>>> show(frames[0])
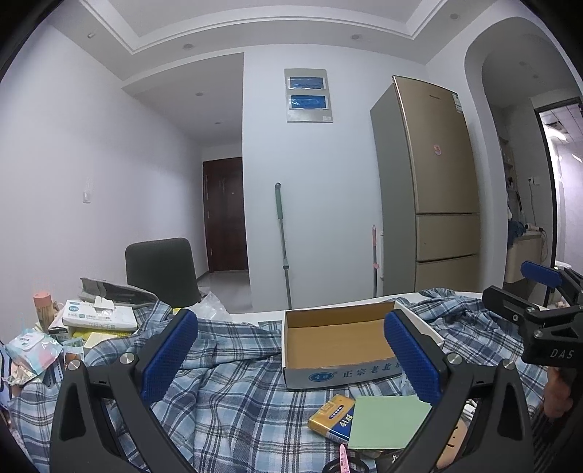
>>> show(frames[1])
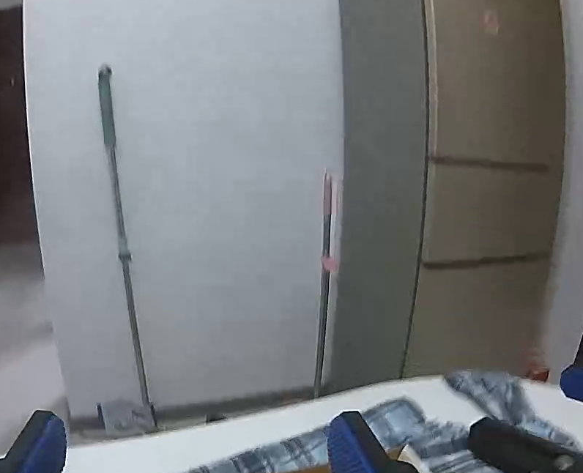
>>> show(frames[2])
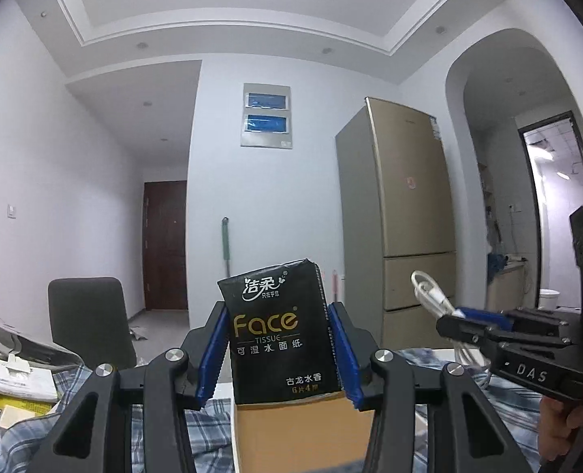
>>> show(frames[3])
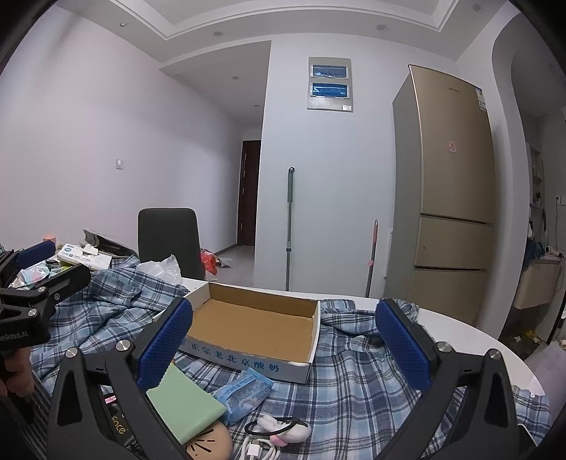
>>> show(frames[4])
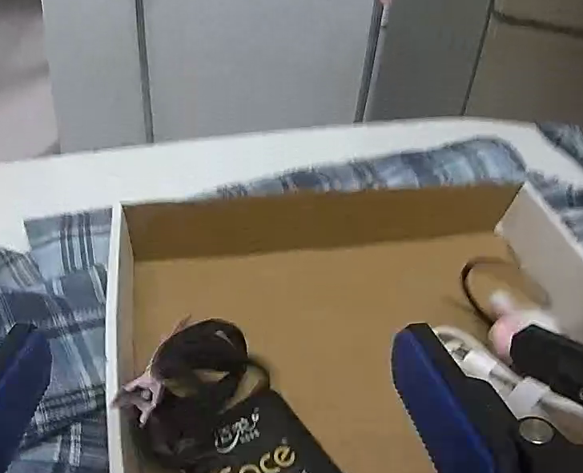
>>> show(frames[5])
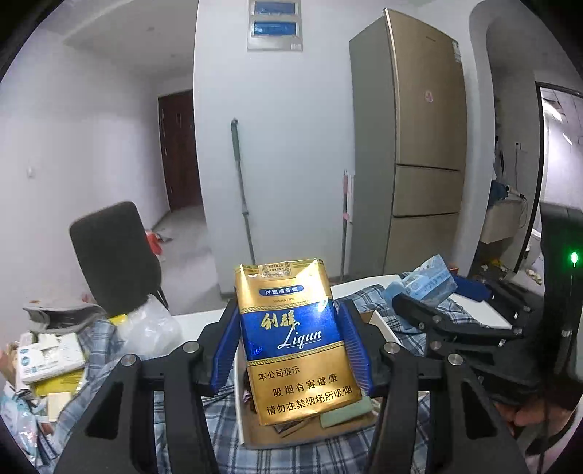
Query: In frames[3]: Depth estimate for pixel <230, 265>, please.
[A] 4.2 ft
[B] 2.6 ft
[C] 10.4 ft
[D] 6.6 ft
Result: C
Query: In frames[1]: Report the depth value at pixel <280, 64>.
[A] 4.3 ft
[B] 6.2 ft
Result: A
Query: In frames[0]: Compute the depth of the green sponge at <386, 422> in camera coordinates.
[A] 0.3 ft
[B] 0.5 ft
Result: B
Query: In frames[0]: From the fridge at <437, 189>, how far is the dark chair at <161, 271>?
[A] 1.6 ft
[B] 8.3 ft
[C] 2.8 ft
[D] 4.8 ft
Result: D
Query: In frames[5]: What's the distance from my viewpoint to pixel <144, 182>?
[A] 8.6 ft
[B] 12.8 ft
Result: A
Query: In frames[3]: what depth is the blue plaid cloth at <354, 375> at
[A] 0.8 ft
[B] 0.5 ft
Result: A
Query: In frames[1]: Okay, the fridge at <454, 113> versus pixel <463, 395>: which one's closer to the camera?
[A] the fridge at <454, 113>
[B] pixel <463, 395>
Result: B
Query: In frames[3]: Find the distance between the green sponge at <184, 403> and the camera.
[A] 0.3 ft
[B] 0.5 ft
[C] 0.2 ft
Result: B
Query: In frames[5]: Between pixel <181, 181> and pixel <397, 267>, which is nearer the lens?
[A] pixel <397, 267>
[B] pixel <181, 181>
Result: A
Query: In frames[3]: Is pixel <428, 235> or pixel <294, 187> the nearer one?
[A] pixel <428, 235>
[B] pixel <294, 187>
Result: A
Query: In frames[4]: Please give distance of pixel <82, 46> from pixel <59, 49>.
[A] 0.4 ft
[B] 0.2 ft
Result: B
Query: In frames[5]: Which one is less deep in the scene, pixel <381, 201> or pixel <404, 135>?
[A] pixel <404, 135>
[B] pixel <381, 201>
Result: A
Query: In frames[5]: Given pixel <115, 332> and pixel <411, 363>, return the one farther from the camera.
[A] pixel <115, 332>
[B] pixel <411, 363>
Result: A
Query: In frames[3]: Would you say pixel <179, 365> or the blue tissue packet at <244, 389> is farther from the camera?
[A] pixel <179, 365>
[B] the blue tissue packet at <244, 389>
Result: A
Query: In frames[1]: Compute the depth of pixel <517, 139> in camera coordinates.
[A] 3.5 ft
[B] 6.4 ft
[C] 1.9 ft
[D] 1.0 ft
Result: A
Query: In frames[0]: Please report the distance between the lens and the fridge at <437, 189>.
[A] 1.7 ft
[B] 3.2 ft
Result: B
